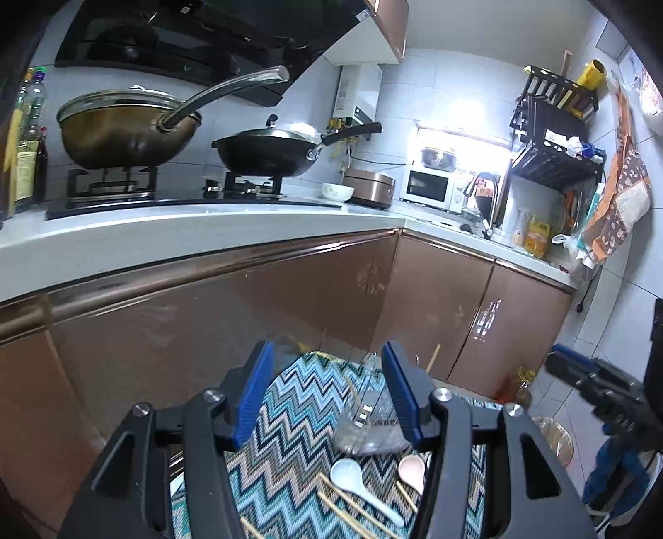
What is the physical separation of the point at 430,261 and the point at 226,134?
99.2 centimetres

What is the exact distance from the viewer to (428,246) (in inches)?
41.49

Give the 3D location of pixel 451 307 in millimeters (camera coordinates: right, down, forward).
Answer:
(559, 124, 1050)

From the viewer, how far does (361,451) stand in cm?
34.1

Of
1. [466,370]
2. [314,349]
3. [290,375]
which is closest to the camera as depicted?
[290,375]

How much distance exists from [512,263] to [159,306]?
3.813 ft

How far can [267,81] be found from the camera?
0.747 ft

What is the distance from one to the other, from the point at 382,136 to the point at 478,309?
1.280m

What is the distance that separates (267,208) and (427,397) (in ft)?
1.217

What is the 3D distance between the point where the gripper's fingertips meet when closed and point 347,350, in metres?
0.854

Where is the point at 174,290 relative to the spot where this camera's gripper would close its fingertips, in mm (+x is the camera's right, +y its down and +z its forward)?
(-170, -23, 116)

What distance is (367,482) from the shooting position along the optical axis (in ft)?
0.982

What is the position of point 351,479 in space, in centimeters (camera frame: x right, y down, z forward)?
(3.5, 29.9, 29.5)

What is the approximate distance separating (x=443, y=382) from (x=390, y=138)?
1542mm

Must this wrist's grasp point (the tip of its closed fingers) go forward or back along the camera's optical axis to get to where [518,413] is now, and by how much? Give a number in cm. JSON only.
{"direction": "back", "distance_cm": 7.0}

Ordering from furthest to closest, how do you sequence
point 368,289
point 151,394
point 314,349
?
point 368,289 → point 314,349 → point 151,394

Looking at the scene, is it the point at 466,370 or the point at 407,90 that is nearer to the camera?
the point at 466,370

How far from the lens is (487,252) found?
0.921 m

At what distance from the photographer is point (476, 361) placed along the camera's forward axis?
40.46 inches

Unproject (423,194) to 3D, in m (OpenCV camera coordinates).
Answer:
(0.614, -0.543, 1.489)

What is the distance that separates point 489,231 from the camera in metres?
1.186

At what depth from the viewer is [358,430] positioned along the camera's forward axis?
322 millimetres

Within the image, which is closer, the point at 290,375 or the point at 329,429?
the point at 329,429

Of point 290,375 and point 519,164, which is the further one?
point 519,164

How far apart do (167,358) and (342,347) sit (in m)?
0.680

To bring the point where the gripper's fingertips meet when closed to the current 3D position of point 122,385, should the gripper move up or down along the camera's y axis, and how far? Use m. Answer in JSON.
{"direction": "down", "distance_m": 0.087}

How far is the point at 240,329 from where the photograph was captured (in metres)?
0.372
